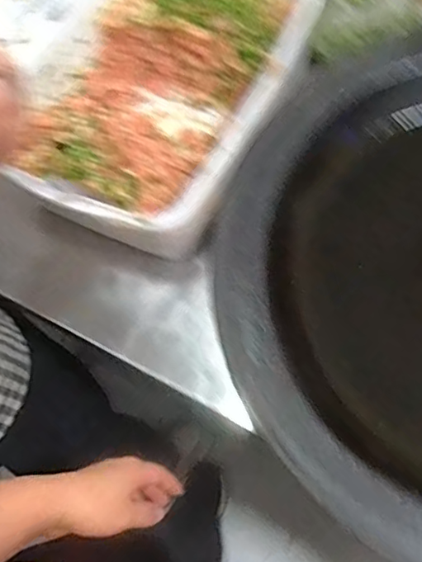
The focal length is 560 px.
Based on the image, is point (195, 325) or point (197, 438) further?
point (197, 438)

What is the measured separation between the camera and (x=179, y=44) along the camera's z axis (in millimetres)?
679

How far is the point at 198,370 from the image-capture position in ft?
1.870

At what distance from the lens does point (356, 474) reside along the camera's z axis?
0.480m

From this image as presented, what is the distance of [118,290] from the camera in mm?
625

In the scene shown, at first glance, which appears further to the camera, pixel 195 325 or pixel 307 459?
pixel 195 325

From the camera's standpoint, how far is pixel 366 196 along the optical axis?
620 millimetres

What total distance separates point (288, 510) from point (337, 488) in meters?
0.726

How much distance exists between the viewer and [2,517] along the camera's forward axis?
435mm

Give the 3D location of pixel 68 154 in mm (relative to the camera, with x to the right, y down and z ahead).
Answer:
(-150, -134, 606)

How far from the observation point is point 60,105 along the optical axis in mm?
649

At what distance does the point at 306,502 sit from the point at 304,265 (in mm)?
728

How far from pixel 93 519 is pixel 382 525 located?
23.7cm

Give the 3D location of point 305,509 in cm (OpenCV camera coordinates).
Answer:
(19.2, 46.2, 114.2)

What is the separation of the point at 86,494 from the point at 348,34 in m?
0.552

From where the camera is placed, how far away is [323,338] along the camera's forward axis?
571 millimetres

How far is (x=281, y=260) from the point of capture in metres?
0.573

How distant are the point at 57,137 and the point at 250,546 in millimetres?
892

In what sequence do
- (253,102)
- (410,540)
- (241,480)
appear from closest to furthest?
(410,540) < (253,102) < (241,480)

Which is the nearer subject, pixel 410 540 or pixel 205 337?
pixel 410 540

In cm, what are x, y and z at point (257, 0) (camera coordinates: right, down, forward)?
(5.6, -33.7, 66.2)

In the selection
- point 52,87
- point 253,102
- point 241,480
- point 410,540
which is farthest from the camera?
point 241,480

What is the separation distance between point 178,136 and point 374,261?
0.275 metres
